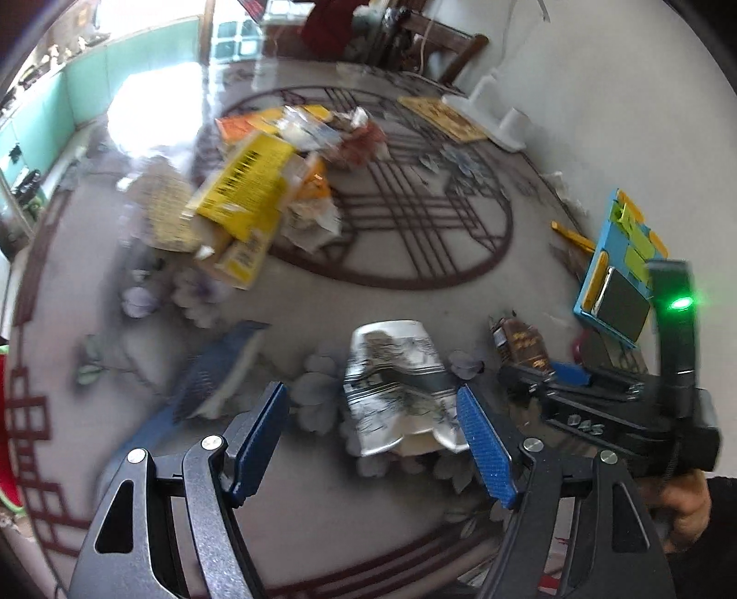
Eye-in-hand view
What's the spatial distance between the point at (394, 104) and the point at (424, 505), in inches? 22.8
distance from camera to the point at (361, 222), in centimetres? 25.9
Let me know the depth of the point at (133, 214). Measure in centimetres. 14.1
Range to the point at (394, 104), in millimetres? 420
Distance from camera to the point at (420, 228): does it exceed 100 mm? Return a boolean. true
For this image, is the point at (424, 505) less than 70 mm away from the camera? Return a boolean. false
